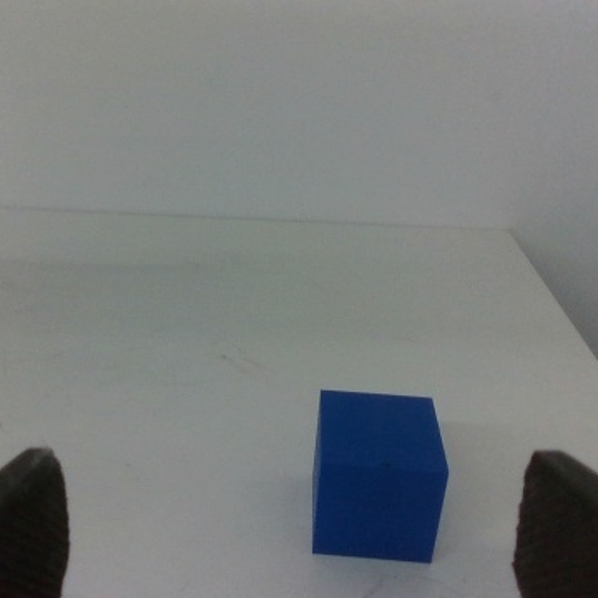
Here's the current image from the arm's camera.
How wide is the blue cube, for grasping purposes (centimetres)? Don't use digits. five centimetres
